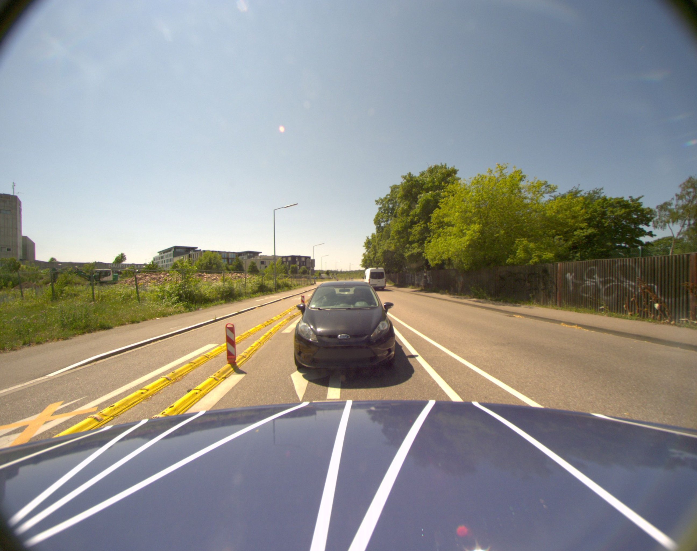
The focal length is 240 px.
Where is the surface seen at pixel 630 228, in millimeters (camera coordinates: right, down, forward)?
(48255, -8623, 41999)

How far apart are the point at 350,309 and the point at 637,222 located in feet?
211

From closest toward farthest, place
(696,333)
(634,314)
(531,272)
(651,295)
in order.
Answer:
(696,333) → (651,295) → (634,314) → (531,272)

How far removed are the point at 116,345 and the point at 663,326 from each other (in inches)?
608

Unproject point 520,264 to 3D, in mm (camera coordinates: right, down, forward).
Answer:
(8684, -682, 12459)

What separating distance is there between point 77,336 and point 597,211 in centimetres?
6675

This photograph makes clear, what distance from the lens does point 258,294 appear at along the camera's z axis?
20.1 metres

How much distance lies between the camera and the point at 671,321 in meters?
7.27

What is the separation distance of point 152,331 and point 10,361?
2759 mm

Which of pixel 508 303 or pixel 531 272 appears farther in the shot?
pixel 508 303

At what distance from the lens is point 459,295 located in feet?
61.3

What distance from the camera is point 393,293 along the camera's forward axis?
24.3 m

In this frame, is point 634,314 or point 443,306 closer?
point 634,314

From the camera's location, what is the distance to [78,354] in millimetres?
5556

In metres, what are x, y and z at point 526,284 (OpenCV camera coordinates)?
(9.16, 0.32, 12.68)

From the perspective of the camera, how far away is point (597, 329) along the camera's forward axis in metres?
7.38

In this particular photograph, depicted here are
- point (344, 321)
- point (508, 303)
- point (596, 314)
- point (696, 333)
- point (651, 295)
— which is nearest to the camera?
point (344, 321)

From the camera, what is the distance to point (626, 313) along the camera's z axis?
330 inches

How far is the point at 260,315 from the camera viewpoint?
11.1 metres

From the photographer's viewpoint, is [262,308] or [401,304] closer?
[262,308]

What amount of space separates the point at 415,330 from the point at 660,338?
237 inches

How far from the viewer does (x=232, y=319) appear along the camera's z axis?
10346 mm

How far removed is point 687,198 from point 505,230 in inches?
2482
